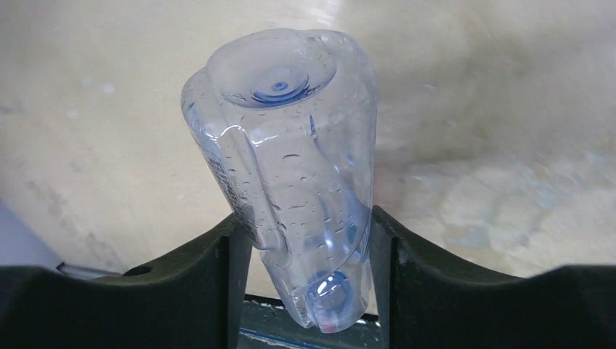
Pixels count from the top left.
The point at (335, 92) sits 9 cm from the camera.
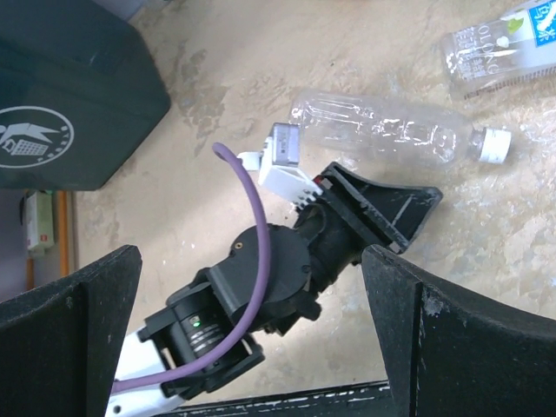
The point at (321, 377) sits 45 cm from the camera.
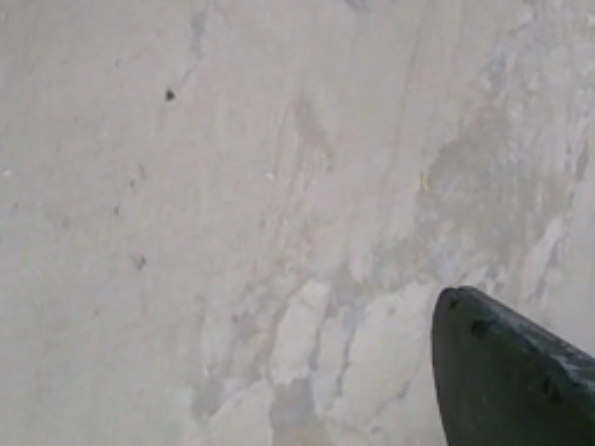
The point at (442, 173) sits 45 cm from the camera.
